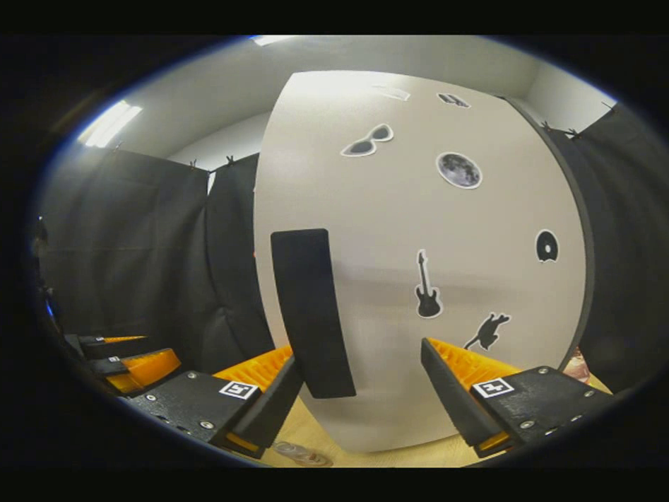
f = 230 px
Operator: Tell me the distance from the viewpoint to the cabinet door at [419, 231].
Robot: 170 millimetres
Operator: What's the depth of pixel [224, 182] in this frame?
Robot: 1125 millimetres
Operator: Tell me the distance from the camera to pixel [193, 205].
Robot: 977 millimetres
Operator: From the camera's point of view, which is nearer: pixel [525, 388] or pixel [307, 236]?
Robot: pixel [525, 388]
Operator: Could you estimate how far pixel [484, 240] is from the camera?
Robot: 164 millimetres
Operator: Which is farther from the spot the photo was taken from, pixel [210, 137] or pixel [323, 387]?
Robot: pixel [210, 137]
